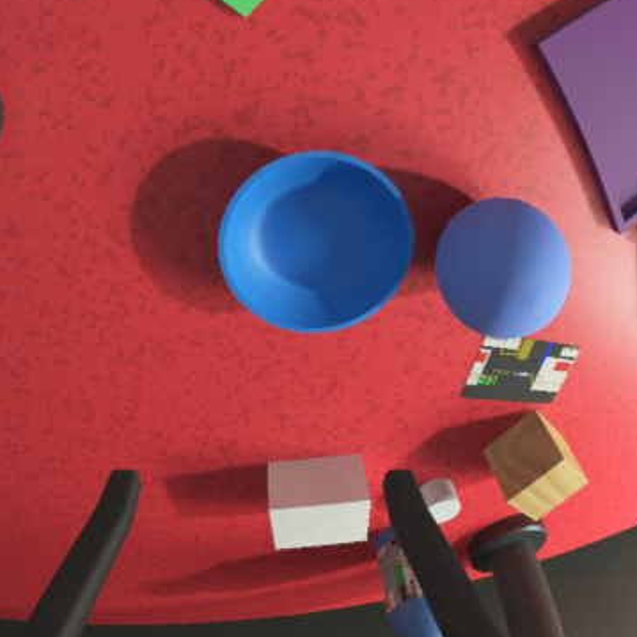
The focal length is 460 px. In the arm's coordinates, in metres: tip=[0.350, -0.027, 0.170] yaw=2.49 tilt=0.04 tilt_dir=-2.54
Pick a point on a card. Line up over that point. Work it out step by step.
Card: at (519, 369)
Going straight down, the gripper lands at: (259, 310)
Offset right in the image ≈ 0.182 m
Offset up in the image ≈ -0.057 m
Image right, in the arm's axes = (cos(yaw), sin(yaw)) = (cos(2.49), sin(2.49)) = (-0.795, 0.606)
Image up, in the arm's axes = (-sin(yaw), cos(yaw)) = (-0.606, -0.795)
Move = offset right × image right + offset up × image up = 0.182 × (-0.795, 0.606) + (-0.057) × (-0.606, -0.795) = (-0.110, 0.156) m
New position = tip + move = (0.350, -0.027) + (-0.110, 0.156) = (0.240, 0.129) m
Length of the move = √((-0.110)² + 0.156²) = 0.191 m
Lined up before the move (within 0.02 m)? 0.191 ≥ 0.02, so no
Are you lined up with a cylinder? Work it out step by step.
Cylinder: at (440, 499)
Going straight down, the gripper lands at: (259, 310)
Offset right in the image ≈ 0.145 m
Offset up in the image ≈ -0.171 m
Image right, in the arm's axes = (cos(yaw), sin(yaw)) = (cos(2.49), sin(2.49)) = (-0.795, 0.606)
Image up, in the arm's axes = (-sin(yaw), cos(yaw)) = (-0.606, -0.795)
Move = offset right × image right + offset up × image up = 0.145 × (-0.795, 0.606) + (-0.171) × (-0.606, -0.795) = (-0.012, 0.224) m
New position = tip + move = (0.350, -0.027) + (-0.012, 0.224) = (0.338, 0.197) m
Length of the move = √((-0.012)² + 0.224²) = 0.224 m
Lined up (within 0.02 m)? 0.224 ≥ 0.02, so no
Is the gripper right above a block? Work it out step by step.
Block: at (318, 501)
Going straight down, the gripper lands at: (259, 310)
Offset right in the image ≈ 0.041 m
Offset up in the image ≈ -0.139 m
Image right, in the arm's axes = (cos(yaw), sin(yaw)) = (cos(2.49), sin(2.49)) = (-0.795, 0.606)
Image up, in the arm's axes = (-sin(yaw), cos(yaw)) = (-0.606, -0.795)
Move = offset right × image right + offset up × image up = 0.041 × (-0.795, 0.606) + (-0.139) × (-0.606, -0.795) = (0.052, 0.135) m
New position = tip + move = (0.350, -0.027) + (0.052, 0.135) = (0.402, 0.108) m
Length of the move = √(0.052² + 0.135²) = 0.145 m
Lined up (within 0.02 m)? 0.145 ≥ 0.02, so no
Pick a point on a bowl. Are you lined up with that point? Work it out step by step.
Bowl: at (316, 242)
Going straight down, the gripper lands at: (259, 310)
Offset right in the image ≈ 0.030 m
Offset up in the image ≈ 0.029 m
Image right, in the arm's axes = (cos(yaw), sin(yaw)) = (cos(2.49), sin(2.49)) = (-0.795, 0.606)
Image up, in the arm's axes = (-sin(yaw), cos(yaw)) = (-0.606, -0.795)
Move = offset right × image right + offset up × image up = 0.030 × (-0.795, 0.606) + 0.029 × (-0.606, -0.795) = (-0.041, -0.005) m
New position = tip + move = (0.350, -0.027) + (-0.041, -0.005) = (0.309, -0.032) m
Length of the move = √((-0.041)² + (-0.005)²) = 0.041 m
Lined up (within 0.02 m)? 0.041 ≥ 0.02, so no
